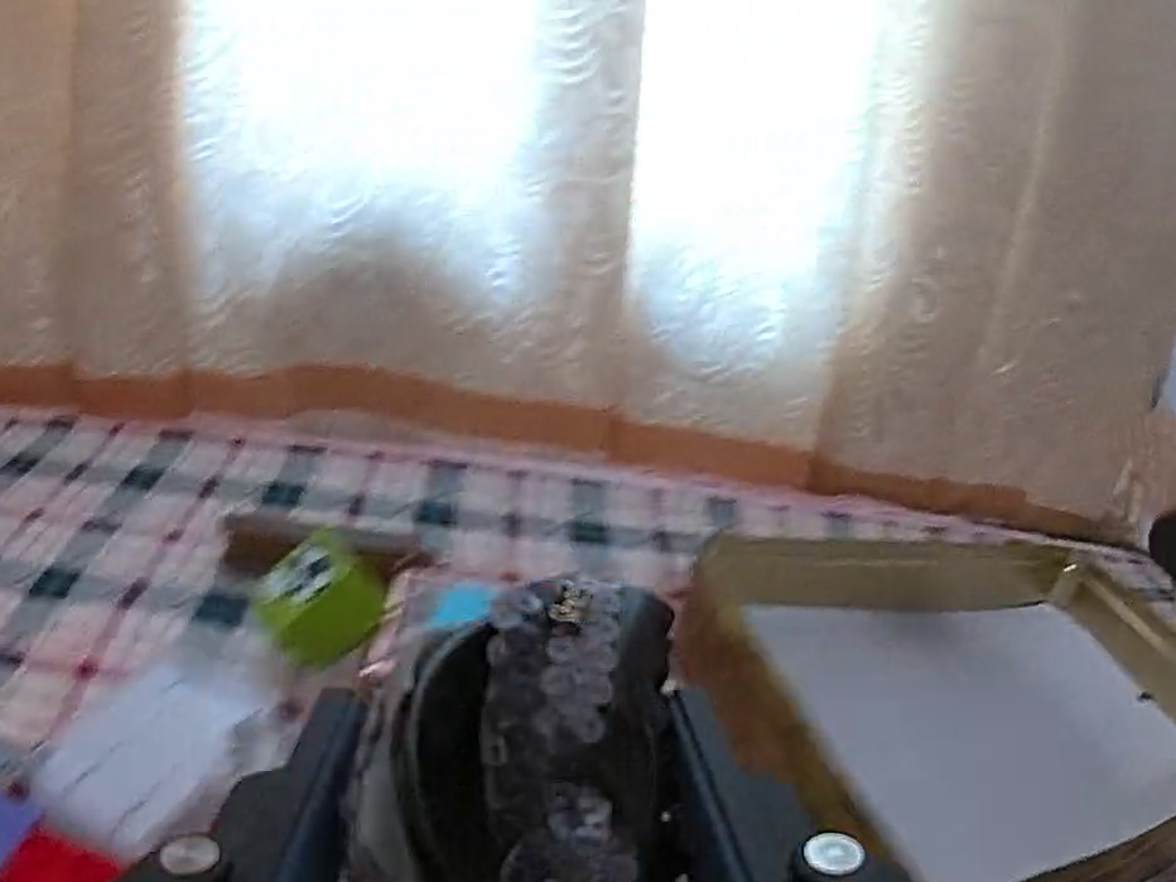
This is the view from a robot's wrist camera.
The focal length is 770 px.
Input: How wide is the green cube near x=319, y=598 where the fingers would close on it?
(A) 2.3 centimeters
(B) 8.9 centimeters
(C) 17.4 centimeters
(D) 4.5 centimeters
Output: D
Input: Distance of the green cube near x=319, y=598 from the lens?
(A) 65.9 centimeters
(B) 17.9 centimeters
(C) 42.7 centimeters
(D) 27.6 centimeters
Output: D
